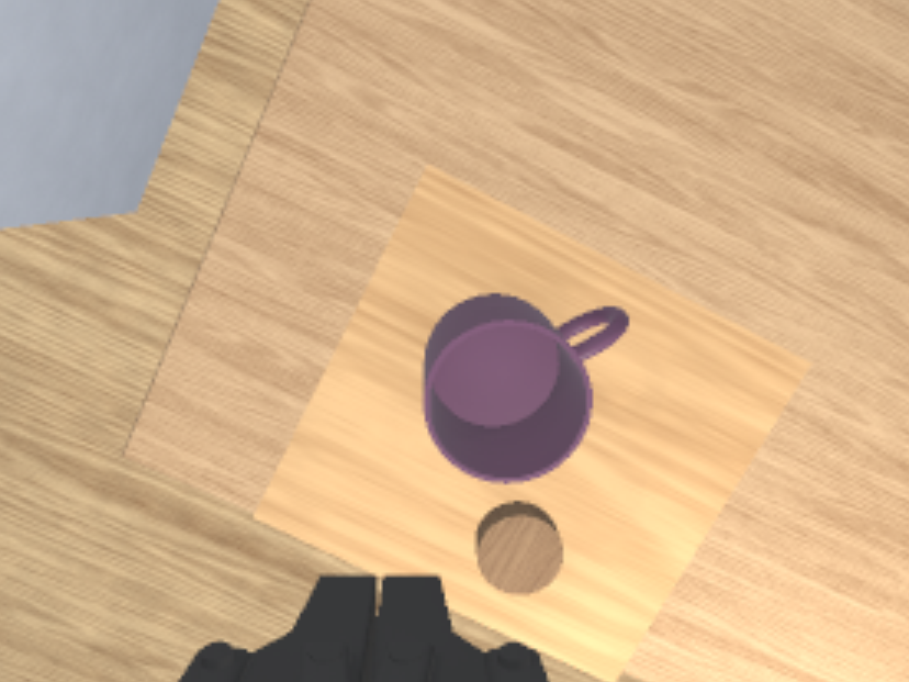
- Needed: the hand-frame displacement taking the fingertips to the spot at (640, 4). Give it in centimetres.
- Seen from the gripper's frame, the fingertips reach the spot at (640, 4) by moving 12.8 cm right, 17.0 cm up and 37.7 cm forward.
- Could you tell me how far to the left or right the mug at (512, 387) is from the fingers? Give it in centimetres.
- To line the gripper up with the mug at (512, 387), it needs to move 5.8 cm right.
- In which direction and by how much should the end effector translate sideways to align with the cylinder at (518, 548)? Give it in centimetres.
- The arm's lateral step to align the jaws with the cylinder at (518, 548) is 6.2 cm right.
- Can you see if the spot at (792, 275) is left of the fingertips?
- No
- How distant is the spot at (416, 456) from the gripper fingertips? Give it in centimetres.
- The distance separating the spot at (416, 456) from the fingertips is 38.7 cm.
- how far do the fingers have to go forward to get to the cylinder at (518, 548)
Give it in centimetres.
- The forward offset of the cylinder at (518, 548) from the gripper's fingertips along the gripper's axis is 35.0 cm.
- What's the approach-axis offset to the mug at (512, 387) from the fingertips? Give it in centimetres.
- Projected onto the approach axis, the distance from the fingertips to the mug at (512, 387) comes to 36.9 cm.
